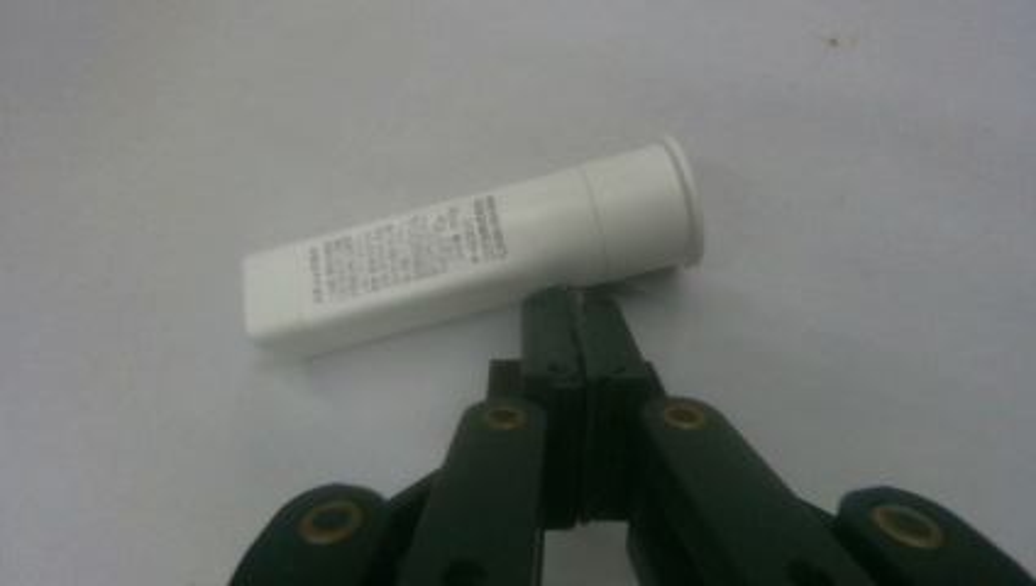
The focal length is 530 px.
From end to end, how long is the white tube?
9.0cm.
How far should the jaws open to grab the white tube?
2.2cm.
